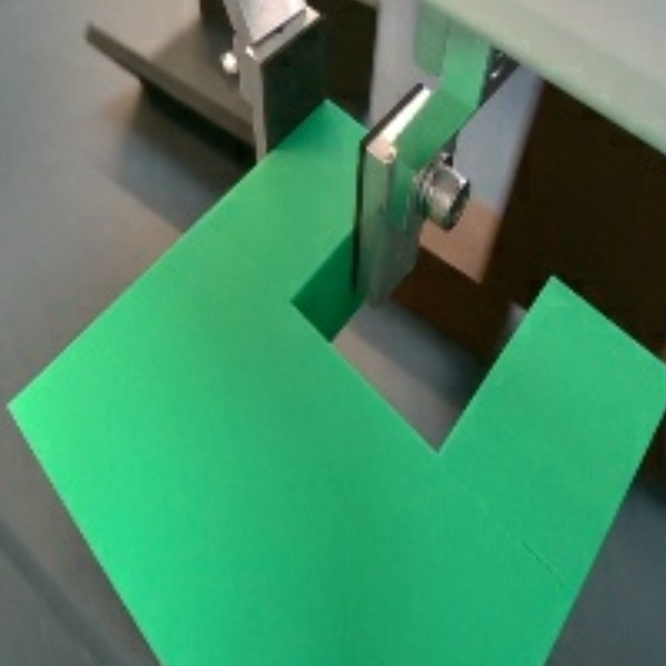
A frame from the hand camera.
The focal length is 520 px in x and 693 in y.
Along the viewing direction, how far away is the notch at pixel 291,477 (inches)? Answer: 4.1 inches.
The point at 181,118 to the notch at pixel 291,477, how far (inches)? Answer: 8.9 inches.
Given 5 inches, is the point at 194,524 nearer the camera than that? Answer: Yes.
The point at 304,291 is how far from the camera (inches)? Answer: 4.9 inches.
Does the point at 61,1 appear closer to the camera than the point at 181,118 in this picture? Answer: No.
